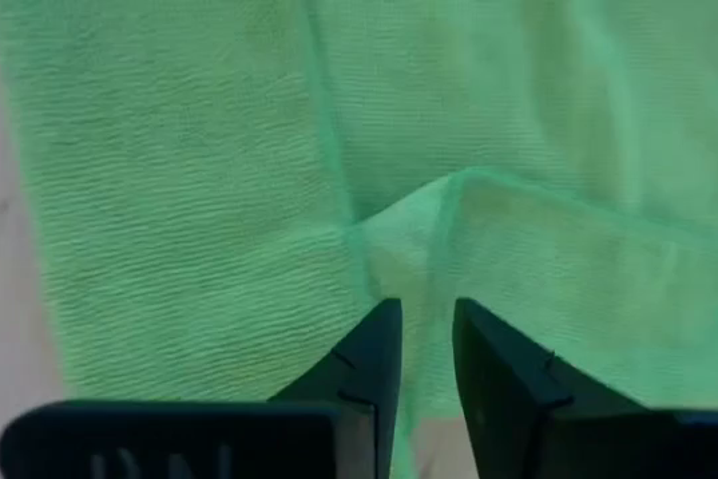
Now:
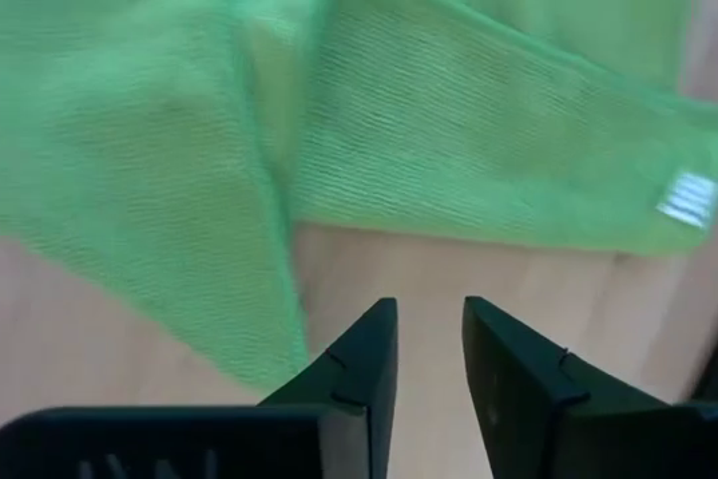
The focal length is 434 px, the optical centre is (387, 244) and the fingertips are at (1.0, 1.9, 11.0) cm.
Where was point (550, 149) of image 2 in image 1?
[650, 314]
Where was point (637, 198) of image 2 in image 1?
out of view
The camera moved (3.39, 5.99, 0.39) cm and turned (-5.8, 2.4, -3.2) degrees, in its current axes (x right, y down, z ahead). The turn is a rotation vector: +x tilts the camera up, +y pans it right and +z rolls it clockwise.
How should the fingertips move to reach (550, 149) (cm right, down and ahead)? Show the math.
Same point in image 1: (650, 314)
Lens distortion: small
With the camera's turn undone = (650, 314) rotated by (5.8, -2.4, 3.2) degrees = (620, 282)
Disparity in y = 282 - 149 = 133 px
Pixels from centre = 282 - 244 = 38 px
Depth = (focal length · move down - pixels from centre · move ahead) / disparity = (434 · 5.99 - 38 · 0.39) / 133 = (2599.66 - 14.82) / 133 = 2584.84 / 133 = 19.4 cm
Right of the camera = (x - centre x) · depth / focal length = (550 - 387) · 19.4 / 434 = 7.3 cm
Down from the camera = (y - centre y) · depth / focal length = (149 - 244) · 19.4 / 434 = -4.2 cm
Offset = (right, down, depth) - fingertips = (7.3, -4.2, 19.4) - (1.0, 1.9, 11.0) = (6.3, -6.1, 8.4) cm
Is that point where the fingertips would close? no
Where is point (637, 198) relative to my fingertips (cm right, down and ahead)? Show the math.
Same point in image 1: out of view, so can't triangulate
Depth by eye ≈ 19.3 cm
Right of the camera = (x - centre x) · depth / focal length = (637 - 387) · 19.3 / 434 = 11.1 cm
Down from the camera = (y - centre y) · depth / focal length = (198 - 244) · 19.3 / 434 = -2.0 cm
Offset = (right, down, depth) - fingertips = (11.1, -2.0, 19.3) - (1.0, 1.9, 11.0) = (10.1, -3.9, 8.3) cm
Is that point where the fingertips would close? no
